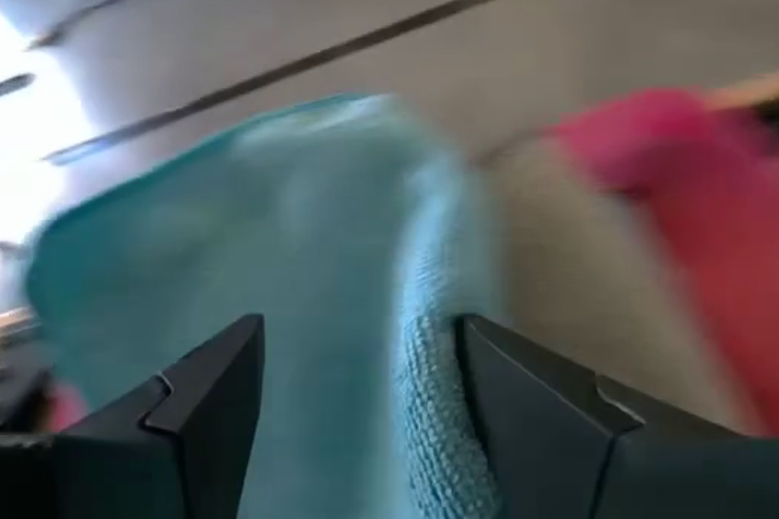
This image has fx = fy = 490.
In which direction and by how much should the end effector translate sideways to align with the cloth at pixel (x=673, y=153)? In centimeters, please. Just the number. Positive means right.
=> +12.1
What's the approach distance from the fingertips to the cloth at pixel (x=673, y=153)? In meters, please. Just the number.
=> 0.085
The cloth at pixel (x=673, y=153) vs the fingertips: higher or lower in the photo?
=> higher
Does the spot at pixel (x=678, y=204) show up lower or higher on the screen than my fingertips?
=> higher
